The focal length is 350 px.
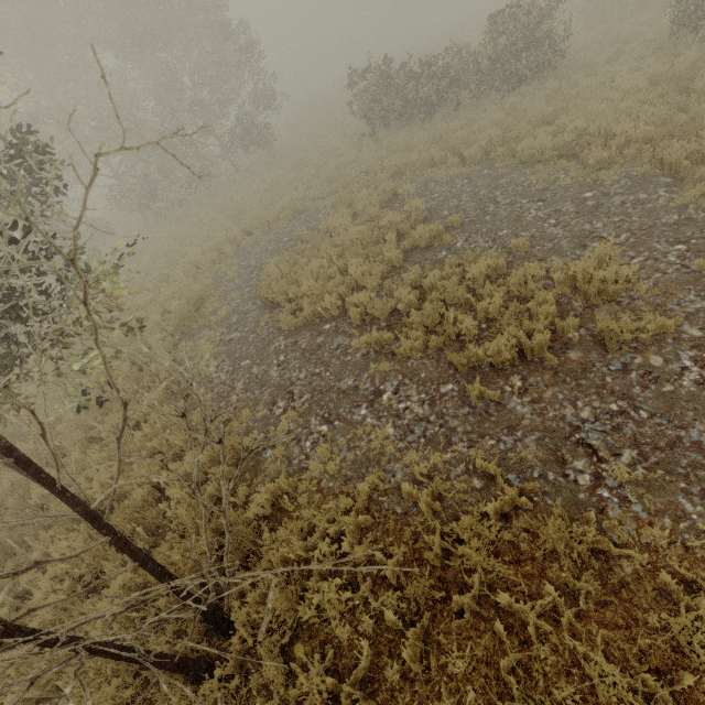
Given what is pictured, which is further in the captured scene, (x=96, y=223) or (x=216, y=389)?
(x=96, y=223)

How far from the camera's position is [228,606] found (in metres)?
4.25

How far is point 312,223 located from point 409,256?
6.30 metres

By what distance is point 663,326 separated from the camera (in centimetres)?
512

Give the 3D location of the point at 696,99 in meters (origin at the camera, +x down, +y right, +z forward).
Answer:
(-6.75, 9.19, 9.41)

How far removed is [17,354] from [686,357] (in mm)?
10223

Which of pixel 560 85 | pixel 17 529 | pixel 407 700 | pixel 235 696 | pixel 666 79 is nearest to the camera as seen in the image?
pixel 407 700

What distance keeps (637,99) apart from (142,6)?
24154mm

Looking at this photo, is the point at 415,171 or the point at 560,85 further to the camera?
the point at 560,85

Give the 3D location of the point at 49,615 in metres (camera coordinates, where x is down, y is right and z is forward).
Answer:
(3.57, -4.12, 4.79)

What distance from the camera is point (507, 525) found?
4.09m

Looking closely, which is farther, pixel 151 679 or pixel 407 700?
pixel 151 679

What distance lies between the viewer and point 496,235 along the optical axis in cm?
869

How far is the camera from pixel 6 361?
6.32 m

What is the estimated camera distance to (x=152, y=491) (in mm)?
6258

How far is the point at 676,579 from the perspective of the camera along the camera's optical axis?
3113mm

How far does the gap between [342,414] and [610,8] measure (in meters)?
29.1

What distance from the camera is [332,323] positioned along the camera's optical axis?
847 centimetres

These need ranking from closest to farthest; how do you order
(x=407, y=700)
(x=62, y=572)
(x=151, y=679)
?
(x=407, y=700) → (x=151, y=679) → (x=62, y=572)

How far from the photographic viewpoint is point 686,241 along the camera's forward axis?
20.6ft

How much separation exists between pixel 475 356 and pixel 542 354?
102 cm

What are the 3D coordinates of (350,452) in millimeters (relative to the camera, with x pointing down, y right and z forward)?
(1585, -26, 5605)

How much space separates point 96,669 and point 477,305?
7.35 metres
